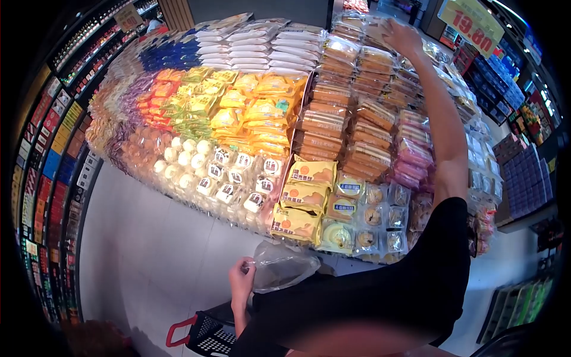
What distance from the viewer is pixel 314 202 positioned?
51.3cm

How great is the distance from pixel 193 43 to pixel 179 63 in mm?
152

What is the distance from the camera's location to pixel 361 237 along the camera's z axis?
505 mm

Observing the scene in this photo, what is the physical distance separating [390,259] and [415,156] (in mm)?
358

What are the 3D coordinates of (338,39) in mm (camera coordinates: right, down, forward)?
(154, -449, 448)

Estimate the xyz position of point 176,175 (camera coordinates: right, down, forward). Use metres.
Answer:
(-0.435, -0.016, 0.603)

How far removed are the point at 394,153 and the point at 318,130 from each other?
0.229 m

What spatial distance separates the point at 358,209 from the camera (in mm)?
528

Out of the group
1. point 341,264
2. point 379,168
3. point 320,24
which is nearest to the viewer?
point 379,168

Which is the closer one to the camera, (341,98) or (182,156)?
(341,98)

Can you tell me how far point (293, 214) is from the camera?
1.713 ft

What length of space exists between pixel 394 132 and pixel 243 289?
2.068ft

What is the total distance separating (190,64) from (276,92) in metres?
0.458

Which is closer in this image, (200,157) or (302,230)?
(302,230)

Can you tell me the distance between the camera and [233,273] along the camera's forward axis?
0.435 m

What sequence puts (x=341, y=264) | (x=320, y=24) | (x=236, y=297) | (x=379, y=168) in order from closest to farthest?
(x=236, y=297)
(x=379, y=168)
(x=320, y=24)
(x=341, y=264)

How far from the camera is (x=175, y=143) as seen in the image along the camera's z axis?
67.6 cm

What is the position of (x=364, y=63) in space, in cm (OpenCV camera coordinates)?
(23.0, -36.0, 45.6)

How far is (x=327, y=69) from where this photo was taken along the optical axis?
1.653 ft

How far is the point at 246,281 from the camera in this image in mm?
430

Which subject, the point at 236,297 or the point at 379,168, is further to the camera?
the point at 379,168

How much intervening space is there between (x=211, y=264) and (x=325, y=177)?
1381 mm

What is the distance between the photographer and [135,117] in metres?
0.681
